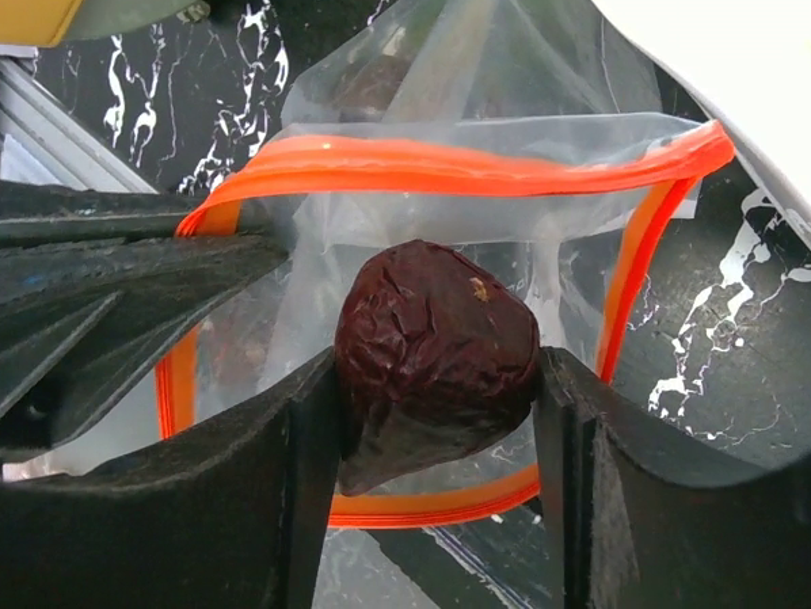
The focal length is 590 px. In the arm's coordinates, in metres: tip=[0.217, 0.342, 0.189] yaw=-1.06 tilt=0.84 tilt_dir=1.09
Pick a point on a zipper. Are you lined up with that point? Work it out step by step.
Zipper: pixel (441, 164)
Where the gripper would land if it went straight down: (441, 357)
Offset right in the image ≈ 0.013 m
Offset up in the image ≈ 0.048 m
Image right, in the arm's axes = (cos(yaw), sin(yaw)) = (cos(-1.06), sin(-1.06)) = (0.489, -0.872)
Image up, in the arm's axes = (-sin(yaw), cos(yaw)) = (0.872, 0.489)
Move = offset right * image right + offset up * image up = 0.013 * (0.489, -0.872) + 0.048 * (0.872, 0.489) = (0.048, 0.012) m
New position = tip + move = (0.217, 0.342) + (0.048, 0.012) = (0.265, 0.354) m
Length of the move = sqrt(0.048^2 + 0.012^2) = 0.049 m
Lined up (within 0.02 m)? 0.049 >= 0.02, so no
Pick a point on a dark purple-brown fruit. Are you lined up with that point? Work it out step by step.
Dark purple-brown fruit: pixel (433, 345)
Where the gripper would land if it went straight down: (441, 357)
Offset right in the image ≈ 0.016 m
Offset up in the image ≈ 0.013 m
Image right, in the arm's axes = (cos(yaw), sin(yaw)) = (cos(-1.06), sin(-1.06)) = (0.489, -0.872)
Image up, in the arm's axes = (-sin(yaw), cos(yaw)) = (0.872, 0.489)
Move = offset right * image right + offset up * image up = 0.016 * (0.489, -0.872) + 0.013 * (0.872, 0.489) = (0.019, -0.008) m
New position = tip + move = (0.217, 0.342) + (0.019, -0.008) = (0.236, 0.334) m
Length of the move = sqrt(0.019^2 + (-0.008)^2) = 0.021 m
Lined up (within 0.02 m)? 0.021 >= 0.02, so no
